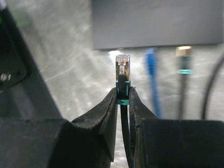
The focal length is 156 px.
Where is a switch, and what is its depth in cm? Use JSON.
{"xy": [157, 12], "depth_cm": 20.6}
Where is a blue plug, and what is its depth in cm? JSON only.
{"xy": [150, 59], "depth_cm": 21.1}
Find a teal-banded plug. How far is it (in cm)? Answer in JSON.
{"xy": [183, 61], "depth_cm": 20.1}
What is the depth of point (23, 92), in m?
0.260
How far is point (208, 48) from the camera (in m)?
0.196
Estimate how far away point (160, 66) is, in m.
0.210
